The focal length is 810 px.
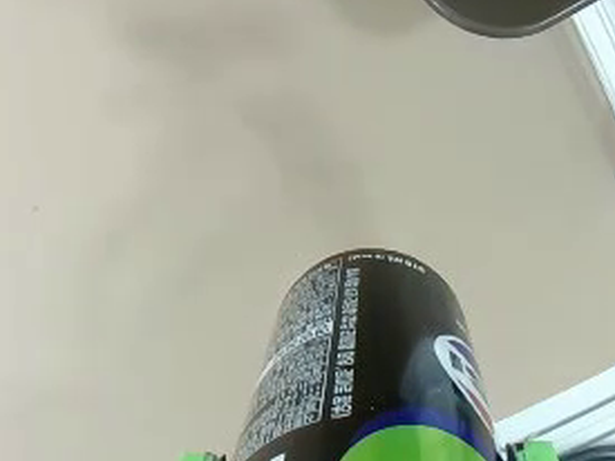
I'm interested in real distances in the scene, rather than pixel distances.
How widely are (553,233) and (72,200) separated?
0.927 ft

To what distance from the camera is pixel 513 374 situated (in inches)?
18.84

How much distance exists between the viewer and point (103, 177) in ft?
1.521

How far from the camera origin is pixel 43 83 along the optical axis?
45.0cm

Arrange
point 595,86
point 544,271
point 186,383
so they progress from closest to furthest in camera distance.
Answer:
point 595,86, point 544,271, point 186,383

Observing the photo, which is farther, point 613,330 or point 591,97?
point 613,330

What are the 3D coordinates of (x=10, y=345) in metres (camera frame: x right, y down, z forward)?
(-0.193, 0.075, 0.499)

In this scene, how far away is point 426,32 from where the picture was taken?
0.428 metres

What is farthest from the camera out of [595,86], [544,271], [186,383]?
[186,383]

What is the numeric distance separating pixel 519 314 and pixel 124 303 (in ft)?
0.782

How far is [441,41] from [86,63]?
200mm

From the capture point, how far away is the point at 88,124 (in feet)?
1.494

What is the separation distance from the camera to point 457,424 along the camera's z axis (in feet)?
0.435

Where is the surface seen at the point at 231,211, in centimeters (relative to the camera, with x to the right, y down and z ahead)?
(-4.3, -1.1, 46.4)

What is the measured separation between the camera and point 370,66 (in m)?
0.435

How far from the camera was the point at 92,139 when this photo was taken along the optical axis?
457mm

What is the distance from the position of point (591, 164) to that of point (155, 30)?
0.841ft

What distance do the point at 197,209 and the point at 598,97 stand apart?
0.237 meters

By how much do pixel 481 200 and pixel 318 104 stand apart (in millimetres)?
106

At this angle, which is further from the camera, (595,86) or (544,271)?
(544,271)

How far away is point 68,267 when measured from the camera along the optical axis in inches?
18.91

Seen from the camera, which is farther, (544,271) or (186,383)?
(186,383)

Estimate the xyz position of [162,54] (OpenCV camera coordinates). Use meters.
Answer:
(-0.080, -0.099, 0.441)
